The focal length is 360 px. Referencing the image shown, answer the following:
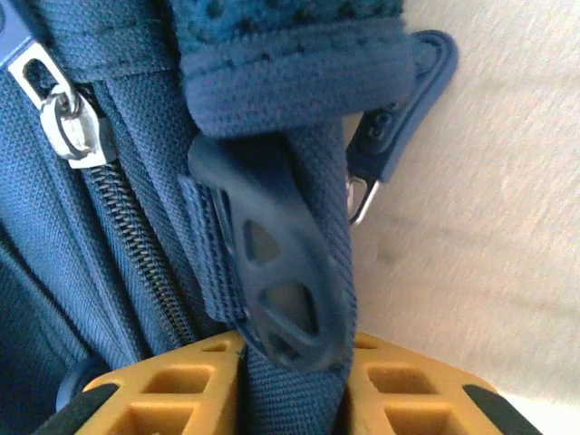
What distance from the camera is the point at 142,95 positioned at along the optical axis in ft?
0.207

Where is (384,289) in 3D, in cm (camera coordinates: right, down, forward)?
(2.5, 1.9, 9.2)

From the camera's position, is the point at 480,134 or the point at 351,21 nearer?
the point at 351,21

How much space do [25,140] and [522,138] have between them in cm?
9.7

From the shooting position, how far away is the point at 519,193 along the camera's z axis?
69 mm

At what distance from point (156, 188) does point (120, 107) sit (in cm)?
1.6

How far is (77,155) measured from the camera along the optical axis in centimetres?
6.9

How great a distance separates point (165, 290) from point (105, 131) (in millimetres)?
36

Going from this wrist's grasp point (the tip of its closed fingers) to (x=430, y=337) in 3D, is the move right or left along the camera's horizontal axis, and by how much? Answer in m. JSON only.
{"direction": "right", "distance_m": 0.035}

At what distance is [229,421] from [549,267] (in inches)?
2.68

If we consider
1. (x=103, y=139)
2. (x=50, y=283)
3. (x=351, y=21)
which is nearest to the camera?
(x=351, y=21)

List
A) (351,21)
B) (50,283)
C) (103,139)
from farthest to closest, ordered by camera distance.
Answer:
(50,283) > (103,139) > (351,21)

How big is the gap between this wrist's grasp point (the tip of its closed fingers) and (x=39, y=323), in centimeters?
7.2

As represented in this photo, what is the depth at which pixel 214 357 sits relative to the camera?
0.073 m

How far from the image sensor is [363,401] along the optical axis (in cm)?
5.9

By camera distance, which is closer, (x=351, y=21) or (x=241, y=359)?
(x=351, y=21)

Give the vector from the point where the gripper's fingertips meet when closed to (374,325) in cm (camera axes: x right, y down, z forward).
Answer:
(2.3, -0.4, 0.4)

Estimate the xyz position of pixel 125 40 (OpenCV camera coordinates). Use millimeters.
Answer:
(-28, -30, 60)

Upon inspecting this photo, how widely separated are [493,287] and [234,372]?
0.058 m

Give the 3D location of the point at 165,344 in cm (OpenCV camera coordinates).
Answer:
(-3.0, 3.1, 8.6)

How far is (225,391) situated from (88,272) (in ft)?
0.146

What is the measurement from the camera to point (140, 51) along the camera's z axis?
0.199ft

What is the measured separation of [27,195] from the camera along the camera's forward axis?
7.6 centimetres

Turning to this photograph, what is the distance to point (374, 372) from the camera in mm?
71

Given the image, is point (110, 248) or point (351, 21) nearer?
point (351, 21)

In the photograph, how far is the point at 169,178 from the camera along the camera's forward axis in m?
0.067
